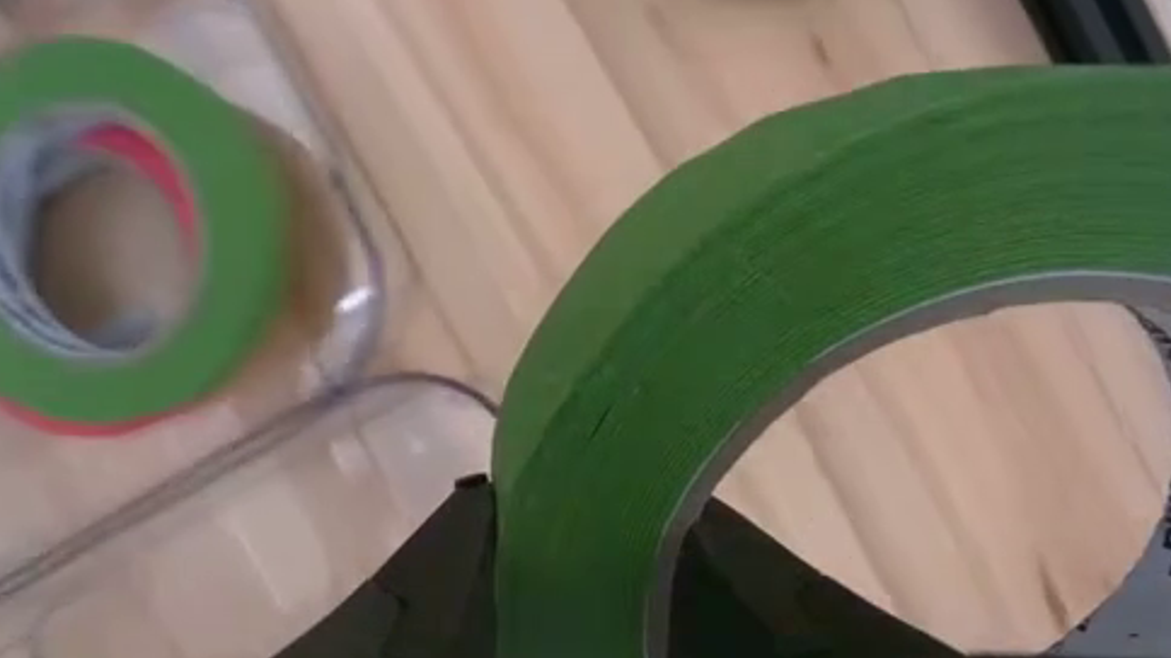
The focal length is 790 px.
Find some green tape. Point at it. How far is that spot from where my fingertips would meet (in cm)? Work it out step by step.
Where the fingertips would meet: at (574, 511), depth: about 10.9 cm
Green tape: at (64, 73), depth: about 24.2 cm
Forward = object depth - fingertip depth = 24.2 - 10.9 = 13.3 cm
Right of the fingertips: about -14.5 cm
Down from the fingertips: about -11.3 cm
Total distance = sqrt(forward^2 + right^2 + down^2) = sqrt(13.3^2 + (-14.5)^2 + (-11.3)^2) = 22.7 cm
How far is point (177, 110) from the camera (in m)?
0.24
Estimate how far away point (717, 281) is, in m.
0.08
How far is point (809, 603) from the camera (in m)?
0.07
